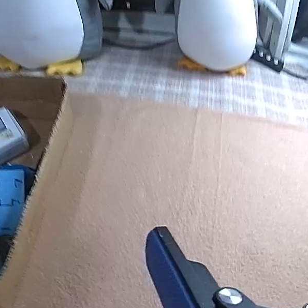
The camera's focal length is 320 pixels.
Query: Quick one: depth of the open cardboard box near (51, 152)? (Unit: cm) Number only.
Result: 30.6
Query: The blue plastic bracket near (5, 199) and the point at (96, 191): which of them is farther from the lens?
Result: point at (96, 191)
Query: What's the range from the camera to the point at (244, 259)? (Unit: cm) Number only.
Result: 30.0
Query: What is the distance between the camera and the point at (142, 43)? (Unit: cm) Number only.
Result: 52.1
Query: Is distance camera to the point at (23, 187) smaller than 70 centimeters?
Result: Yep
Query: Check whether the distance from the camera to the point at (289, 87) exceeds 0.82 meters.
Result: Nope
